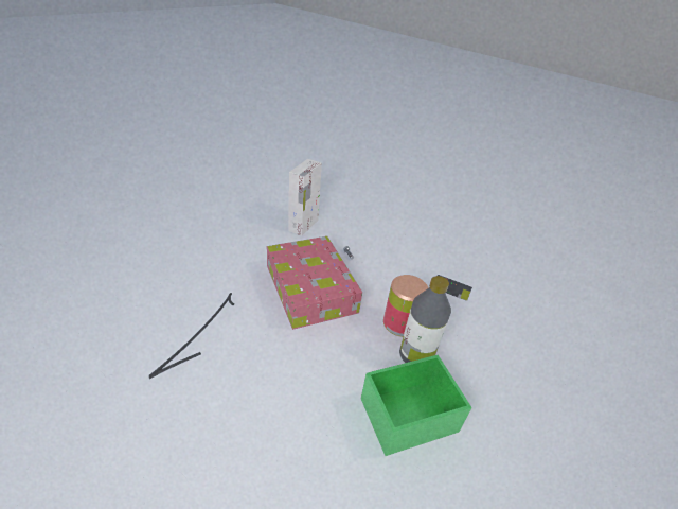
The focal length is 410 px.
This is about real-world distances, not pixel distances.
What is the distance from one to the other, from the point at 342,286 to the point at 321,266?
0.245ft

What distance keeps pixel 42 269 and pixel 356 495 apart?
2.625 feet

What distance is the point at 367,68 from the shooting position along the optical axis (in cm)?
244.9

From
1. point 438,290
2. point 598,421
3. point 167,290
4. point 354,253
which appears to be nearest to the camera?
point 438,290

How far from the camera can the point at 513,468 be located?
63.6 centimetres

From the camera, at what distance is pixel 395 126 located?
5.700 feet

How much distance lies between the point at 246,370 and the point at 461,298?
1.639 feet

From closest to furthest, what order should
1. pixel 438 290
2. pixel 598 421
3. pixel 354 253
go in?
pixel 438 290 → pixel 598 421 → pixel 354 253

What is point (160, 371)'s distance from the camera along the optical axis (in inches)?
27.96

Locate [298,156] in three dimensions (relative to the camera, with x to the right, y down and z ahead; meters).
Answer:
(-0.144, -0.345, 1.433)

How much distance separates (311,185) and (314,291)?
0.315 m

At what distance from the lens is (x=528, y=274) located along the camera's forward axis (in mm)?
1022

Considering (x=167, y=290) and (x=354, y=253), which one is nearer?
(x=167, y=290)

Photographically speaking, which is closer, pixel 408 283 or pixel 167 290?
pixel 408 283

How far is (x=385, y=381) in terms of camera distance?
688 millimetres

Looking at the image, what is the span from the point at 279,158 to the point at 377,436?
101.5 cm

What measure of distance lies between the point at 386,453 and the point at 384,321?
0.888ft

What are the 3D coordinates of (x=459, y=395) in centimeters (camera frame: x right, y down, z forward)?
(19.2, 22.4, 64.9)

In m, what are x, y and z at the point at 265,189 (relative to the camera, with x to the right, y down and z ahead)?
(-0.224, -0.198, 1.237)

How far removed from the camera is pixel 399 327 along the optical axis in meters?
0.804

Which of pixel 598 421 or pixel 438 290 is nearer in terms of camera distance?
pixel 438 290

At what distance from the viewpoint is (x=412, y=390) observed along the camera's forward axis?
2.382 ft

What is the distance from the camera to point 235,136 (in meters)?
1.521
